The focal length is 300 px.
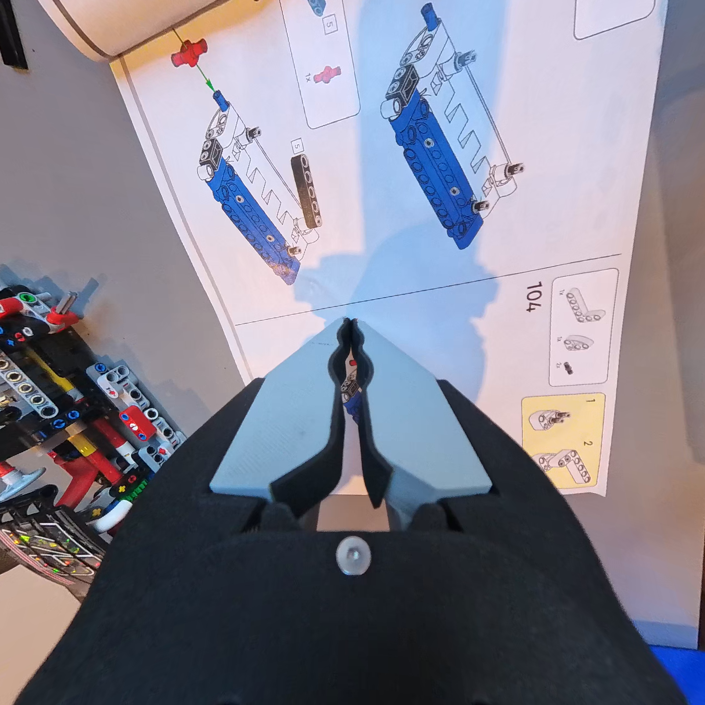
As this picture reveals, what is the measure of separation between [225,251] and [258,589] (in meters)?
0.139

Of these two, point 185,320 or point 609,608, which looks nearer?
point 609,608

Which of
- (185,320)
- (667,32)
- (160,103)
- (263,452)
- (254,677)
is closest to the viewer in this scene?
(254,677)

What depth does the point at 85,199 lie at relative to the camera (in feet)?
0.484

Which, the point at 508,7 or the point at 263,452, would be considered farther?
the point at 508,7

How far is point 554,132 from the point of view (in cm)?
10.7

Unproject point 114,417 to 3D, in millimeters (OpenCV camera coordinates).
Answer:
(-167, 46, 208)

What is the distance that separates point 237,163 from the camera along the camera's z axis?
0.127 metres

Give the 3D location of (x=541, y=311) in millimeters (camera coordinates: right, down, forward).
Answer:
(86, -19, 135)

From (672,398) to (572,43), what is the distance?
160 mm

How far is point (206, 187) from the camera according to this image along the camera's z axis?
0.437 feet

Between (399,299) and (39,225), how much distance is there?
194 millimetres

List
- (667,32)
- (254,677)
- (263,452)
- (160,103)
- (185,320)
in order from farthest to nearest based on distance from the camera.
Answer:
(185,320)
(160,103)
(667,32)
(263,452)
(254,677)

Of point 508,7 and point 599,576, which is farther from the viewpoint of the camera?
point 508,7

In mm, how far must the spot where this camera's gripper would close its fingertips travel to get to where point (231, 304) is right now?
65

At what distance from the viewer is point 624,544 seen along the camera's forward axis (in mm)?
192

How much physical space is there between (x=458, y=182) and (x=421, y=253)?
0.030m

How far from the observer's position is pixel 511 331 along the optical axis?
0.463 ft

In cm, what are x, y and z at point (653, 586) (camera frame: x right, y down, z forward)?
(20.8, 16.2, 20.5)

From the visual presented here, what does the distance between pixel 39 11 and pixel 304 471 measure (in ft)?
0.672

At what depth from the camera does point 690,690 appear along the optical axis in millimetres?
206

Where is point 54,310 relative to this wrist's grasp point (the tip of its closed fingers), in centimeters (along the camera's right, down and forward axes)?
(-15.9, -0.8, 0.6)

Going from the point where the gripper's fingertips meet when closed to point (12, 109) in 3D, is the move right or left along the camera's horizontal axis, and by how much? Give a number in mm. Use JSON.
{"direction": "left", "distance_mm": 154}

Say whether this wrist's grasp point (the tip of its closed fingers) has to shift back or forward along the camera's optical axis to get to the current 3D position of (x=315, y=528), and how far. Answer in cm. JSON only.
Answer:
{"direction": "forward", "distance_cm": 7.4}

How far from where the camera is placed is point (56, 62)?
124 mm

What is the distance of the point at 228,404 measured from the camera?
0.086m
